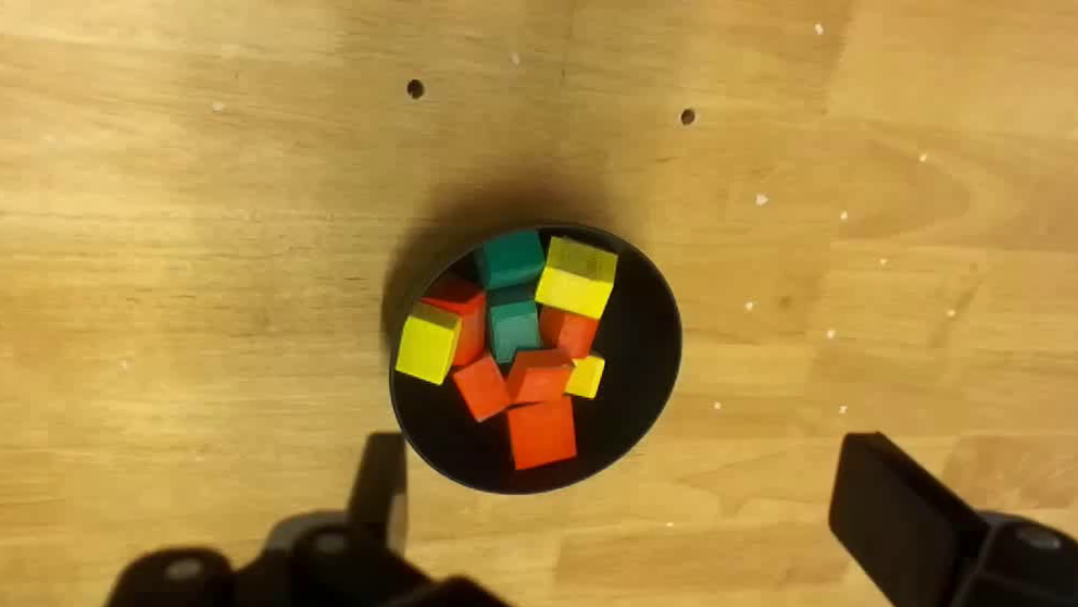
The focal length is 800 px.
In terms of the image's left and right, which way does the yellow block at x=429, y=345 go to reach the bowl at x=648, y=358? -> Right.
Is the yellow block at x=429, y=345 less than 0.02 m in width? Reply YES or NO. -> NO.
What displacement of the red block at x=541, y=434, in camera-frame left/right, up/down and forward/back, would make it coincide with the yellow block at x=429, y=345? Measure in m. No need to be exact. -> 0.07 m left; 0.05 m up; 0.06 m back.
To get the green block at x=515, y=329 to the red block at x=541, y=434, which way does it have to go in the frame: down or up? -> Down.
